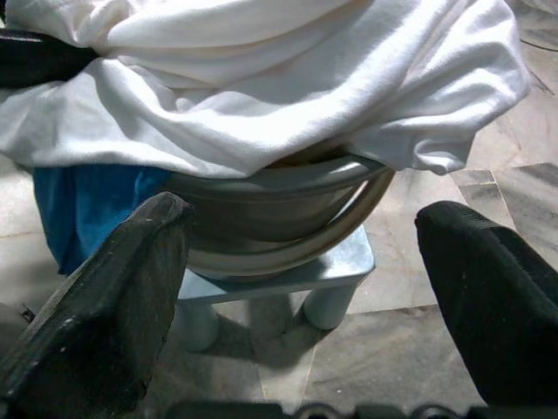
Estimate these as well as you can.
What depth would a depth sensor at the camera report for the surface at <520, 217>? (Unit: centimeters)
89.3 centimeters.
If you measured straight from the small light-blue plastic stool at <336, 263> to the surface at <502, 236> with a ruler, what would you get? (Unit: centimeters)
40.8 centimeters.
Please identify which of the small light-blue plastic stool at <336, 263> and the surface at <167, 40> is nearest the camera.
The surface at <167, 40>.
